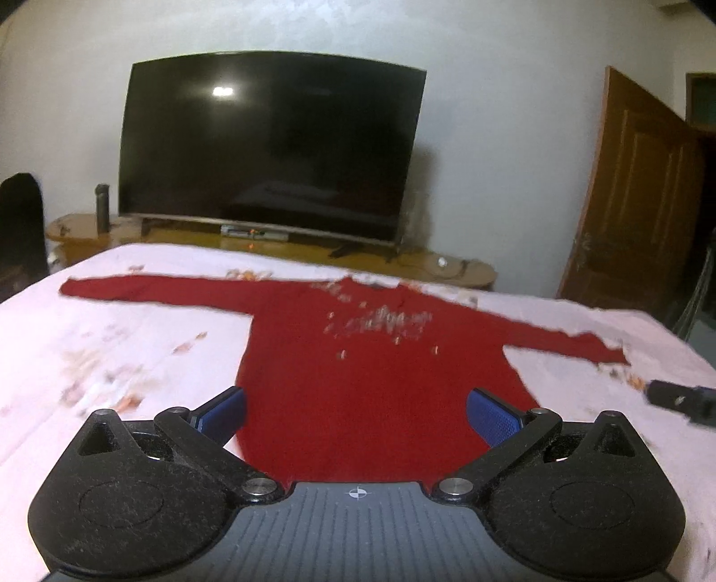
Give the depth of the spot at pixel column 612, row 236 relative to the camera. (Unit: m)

~1.349 m

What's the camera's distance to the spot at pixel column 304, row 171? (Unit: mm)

~1158 mm

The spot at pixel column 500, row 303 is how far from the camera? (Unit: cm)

~82.3 cm

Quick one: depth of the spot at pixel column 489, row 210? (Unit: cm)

~147.6 cm

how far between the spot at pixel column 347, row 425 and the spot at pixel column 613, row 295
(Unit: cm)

~183.3 cm

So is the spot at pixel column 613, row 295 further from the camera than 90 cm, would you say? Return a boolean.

true

